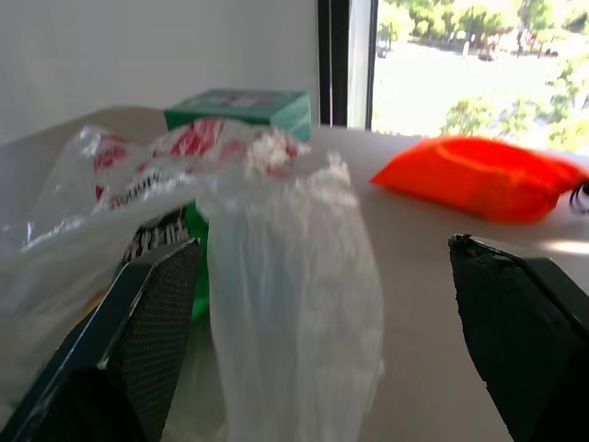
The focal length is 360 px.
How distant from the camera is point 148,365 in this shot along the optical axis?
0.216ft

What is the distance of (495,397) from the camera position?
0.08 metres

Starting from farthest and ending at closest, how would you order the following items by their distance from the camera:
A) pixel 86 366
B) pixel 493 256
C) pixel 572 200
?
pixel 572 200
pixel 493 256
pixel 86 366

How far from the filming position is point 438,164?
34.8 cm

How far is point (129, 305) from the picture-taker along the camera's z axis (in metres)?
0.06

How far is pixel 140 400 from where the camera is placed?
0.06 m

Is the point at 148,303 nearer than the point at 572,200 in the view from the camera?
Yes

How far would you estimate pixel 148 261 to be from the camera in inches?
2.98

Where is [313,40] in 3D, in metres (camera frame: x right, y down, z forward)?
(0.051, -0.380, 0.763)

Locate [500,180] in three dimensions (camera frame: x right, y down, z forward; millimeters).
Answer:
(184, -36, 314)

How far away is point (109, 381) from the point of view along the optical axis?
55 mm

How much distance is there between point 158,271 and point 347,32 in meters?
0.82

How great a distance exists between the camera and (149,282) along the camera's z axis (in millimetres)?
69

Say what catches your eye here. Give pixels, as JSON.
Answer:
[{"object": "bag", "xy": [294, 277]}]

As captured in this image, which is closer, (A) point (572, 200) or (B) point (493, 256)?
(B) point (493, 256)

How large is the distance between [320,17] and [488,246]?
82.2 centimetres

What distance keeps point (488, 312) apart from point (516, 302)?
0.01 meters

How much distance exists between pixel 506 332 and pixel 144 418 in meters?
0.07
